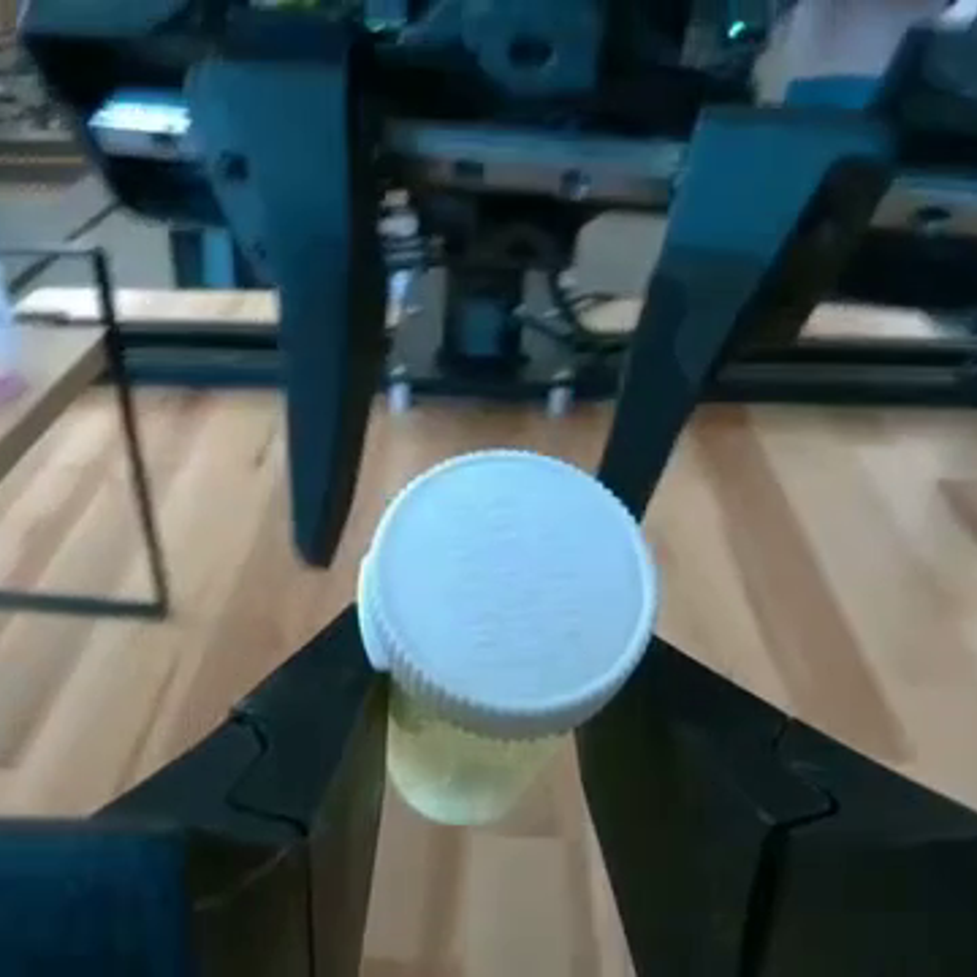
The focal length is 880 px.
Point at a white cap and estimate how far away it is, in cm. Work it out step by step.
Pixel: (506, 573)
Edge pixels: (378, 527), (638, 657)
Size in the image = sqrt((638 - 378)^2 + (657 - 527)^2) = 291 px
Actual size: about 2.8 cm
Depth = focal length * actual size / size in the image = 880 * 2.8 / 291 = 8.5 cm
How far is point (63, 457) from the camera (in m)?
0.544
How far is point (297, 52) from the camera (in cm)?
13.6
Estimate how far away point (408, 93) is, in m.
0.157
